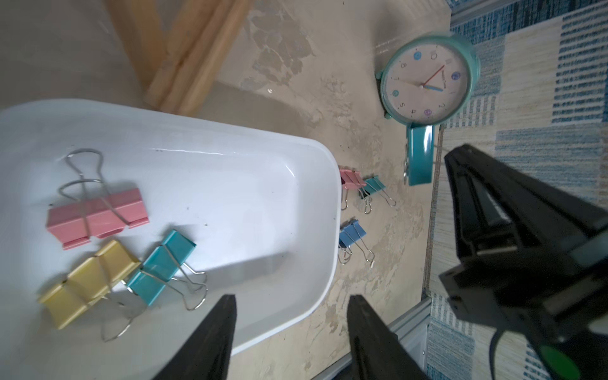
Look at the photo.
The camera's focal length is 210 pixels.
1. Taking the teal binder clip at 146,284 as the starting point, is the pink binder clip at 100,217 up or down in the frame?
up
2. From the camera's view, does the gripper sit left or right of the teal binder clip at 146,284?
right
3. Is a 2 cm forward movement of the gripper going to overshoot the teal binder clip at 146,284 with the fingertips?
No
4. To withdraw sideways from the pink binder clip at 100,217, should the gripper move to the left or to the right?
right
